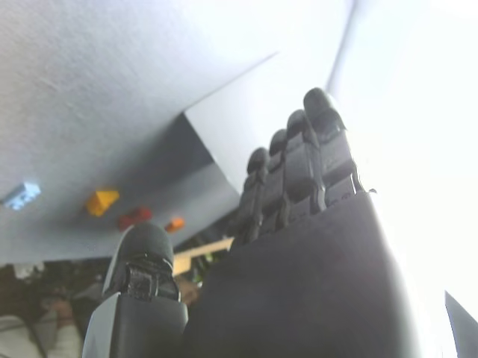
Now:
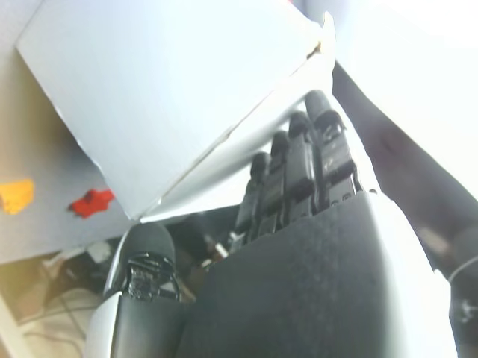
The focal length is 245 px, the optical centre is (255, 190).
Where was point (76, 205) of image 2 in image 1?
[121, 220]
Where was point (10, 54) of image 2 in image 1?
[169, 113]
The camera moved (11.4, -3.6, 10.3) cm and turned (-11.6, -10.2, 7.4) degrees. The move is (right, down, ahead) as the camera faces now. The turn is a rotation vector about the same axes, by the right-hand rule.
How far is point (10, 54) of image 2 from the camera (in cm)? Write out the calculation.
In image 1: (169, 113)
Lens distortion: too large to triangulate
Estimated depth ≈ 17.1 cm
